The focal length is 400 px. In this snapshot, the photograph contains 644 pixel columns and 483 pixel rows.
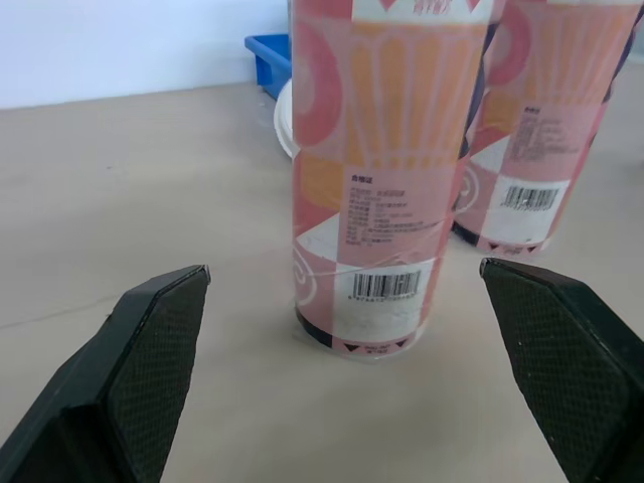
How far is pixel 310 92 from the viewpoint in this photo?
0.12m

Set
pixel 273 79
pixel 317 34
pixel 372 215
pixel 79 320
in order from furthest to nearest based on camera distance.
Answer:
pixel 273 79 > pixel 79 320 > pixel 372 215 > pixel 317 34

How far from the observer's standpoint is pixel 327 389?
0.513 ft

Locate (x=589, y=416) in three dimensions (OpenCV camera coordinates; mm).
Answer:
(44, 29, 64)

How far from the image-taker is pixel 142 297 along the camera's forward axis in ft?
0.24

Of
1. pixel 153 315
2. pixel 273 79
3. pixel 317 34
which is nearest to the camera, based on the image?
pixel 153 315

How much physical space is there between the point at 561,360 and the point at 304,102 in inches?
3.87

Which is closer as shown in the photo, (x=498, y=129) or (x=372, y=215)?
(x=372, y=215)

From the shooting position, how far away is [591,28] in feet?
0.55

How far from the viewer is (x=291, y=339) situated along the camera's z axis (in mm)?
178

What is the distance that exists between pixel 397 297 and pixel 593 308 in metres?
0.09

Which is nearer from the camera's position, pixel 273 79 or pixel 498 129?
pixel 498 129

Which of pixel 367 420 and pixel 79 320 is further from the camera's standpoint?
pixel 79 320

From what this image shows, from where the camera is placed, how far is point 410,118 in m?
0.11

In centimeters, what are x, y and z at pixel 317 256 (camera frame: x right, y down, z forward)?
(-0.2, 0.5, 15.2)

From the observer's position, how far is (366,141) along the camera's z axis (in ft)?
0.39

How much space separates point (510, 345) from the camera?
0.300 ft

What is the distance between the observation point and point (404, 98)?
0.365ft

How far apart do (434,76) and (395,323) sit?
0.316 ft

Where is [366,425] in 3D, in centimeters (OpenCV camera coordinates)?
(1.5, 6.6, 14.2)

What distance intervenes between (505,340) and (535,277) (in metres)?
0.02

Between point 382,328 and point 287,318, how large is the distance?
4.8 cm

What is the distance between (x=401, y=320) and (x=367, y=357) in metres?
0.02
